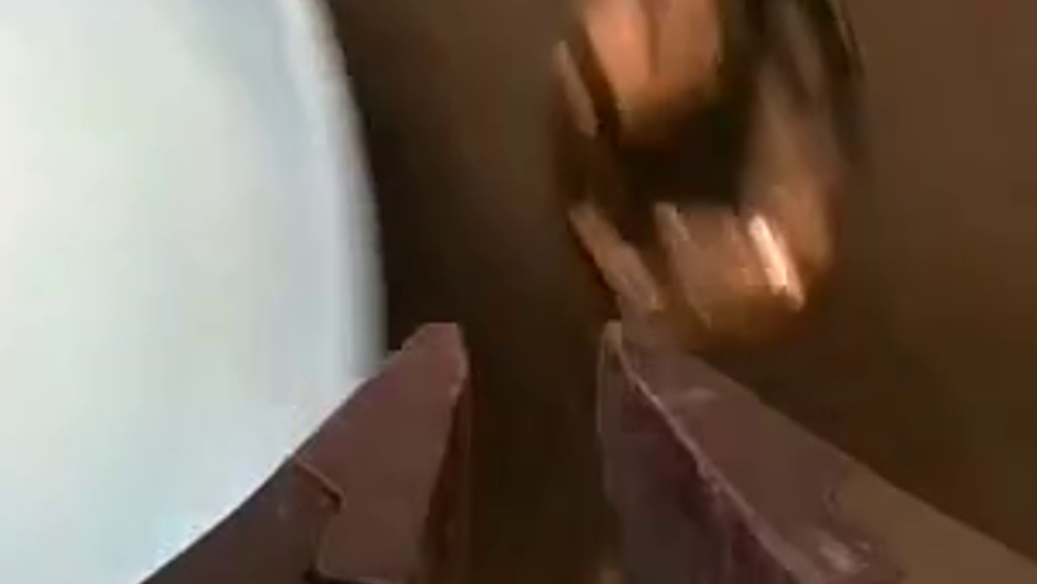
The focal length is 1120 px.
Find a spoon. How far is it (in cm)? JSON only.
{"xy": [709, 101], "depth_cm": 16.3}
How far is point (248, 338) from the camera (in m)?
0.175
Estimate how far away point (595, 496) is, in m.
0.171
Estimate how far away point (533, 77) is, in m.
0.175
